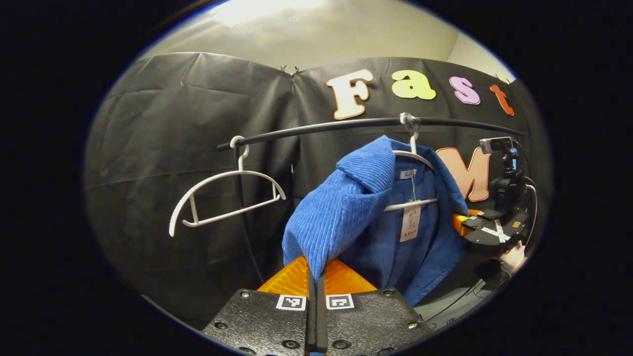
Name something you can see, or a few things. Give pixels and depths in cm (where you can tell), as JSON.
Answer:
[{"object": "bare white hanger", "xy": [225, 197]}, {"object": "black rail", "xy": [345, 126], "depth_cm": 26.7}, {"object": "blue corduroy jacket", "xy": [381, 218]}, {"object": "paper tag", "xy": [410, 222]}]

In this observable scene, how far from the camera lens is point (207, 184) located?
454mm

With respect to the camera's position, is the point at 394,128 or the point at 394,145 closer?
the point at 394,145

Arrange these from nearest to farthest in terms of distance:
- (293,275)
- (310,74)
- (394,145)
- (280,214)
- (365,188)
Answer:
(293,275), (365,188), (394,145), (280,214), (310,74)

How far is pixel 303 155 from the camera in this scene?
85.2cm

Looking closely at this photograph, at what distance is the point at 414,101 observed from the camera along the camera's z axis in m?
0.566

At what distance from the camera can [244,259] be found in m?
0.519

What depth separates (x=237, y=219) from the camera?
1.742 feet

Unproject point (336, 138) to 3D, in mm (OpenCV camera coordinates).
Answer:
(101, -246, 778)

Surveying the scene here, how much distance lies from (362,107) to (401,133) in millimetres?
248

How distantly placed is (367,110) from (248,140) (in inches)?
24.68

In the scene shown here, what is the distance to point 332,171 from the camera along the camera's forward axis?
2.558ft

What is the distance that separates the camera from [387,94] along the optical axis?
629 mm

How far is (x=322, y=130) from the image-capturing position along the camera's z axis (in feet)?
0.916

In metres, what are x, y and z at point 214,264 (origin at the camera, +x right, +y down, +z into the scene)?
(-0.377, 0.348, 0.415)

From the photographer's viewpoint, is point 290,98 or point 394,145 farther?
point 290,98

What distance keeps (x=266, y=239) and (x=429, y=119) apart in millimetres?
738

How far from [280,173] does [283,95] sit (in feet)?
1.835
